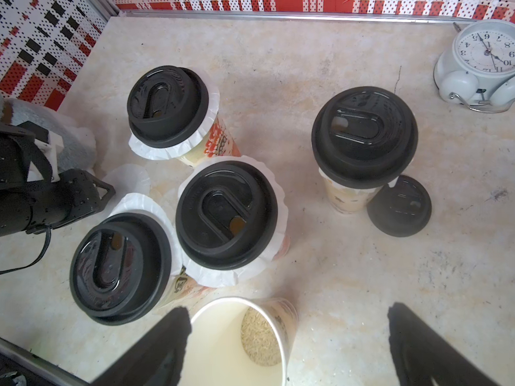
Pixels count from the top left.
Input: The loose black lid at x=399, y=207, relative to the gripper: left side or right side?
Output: right
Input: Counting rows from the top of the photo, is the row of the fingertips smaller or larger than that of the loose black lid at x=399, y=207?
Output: larger
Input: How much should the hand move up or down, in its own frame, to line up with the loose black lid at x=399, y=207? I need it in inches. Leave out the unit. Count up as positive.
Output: -2.8
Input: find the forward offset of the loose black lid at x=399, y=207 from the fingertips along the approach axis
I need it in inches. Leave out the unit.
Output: 8.9
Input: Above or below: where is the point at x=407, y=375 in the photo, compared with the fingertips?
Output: below
